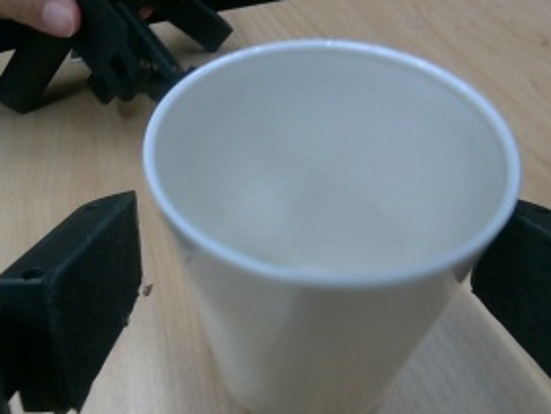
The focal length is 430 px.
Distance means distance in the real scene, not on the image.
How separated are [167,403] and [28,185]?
14.2cm

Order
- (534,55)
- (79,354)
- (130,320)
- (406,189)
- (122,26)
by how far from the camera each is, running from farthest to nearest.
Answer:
(534,55) > (122,26) > (130,320) > (406,189) > (79,354)

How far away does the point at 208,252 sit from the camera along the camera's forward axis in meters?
0.07

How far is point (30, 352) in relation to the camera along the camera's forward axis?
2.47 inches

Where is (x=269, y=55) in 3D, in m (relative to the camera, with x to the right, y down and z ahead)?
(-0.002, -0.040, 0.113)

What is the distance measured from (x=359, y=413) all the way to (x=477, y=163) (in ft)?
0.28

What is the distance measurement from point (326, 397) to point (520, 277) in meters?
0.06

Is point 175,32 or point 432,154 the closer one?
point 432,154

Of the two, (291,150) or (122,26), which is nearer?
(291,150)

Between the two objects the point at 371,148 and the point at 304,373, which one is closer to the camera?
the point at 304,373

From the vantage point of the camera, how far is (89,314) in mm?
71

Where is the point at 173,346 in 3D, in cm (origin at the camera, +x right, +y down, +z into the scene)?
(-3.9, 5.3, 16.2)

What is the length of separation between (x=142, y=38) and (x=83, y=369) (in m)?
0.17

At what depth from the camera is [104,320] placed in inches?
3.03

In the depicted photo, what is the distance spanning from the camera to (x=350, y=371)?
0.10 m

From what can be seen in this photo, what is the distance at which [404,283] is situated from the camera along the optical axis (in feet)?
0.23

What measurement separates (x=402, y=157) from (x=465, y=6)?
304 millimetres

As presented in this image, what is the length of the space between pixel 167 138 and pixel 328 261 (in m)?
0.07

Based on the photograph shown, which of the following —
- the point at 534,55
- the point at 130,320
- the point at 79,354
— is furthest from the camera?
the point at 534,55

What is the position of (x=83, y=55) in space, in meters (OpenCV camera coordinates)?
(-0.093, -0.073, 0.201)

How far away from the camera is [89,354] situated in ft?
0.23

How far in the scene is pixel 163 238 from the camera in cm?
19.6

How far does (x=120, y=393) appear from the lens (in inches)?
5.94
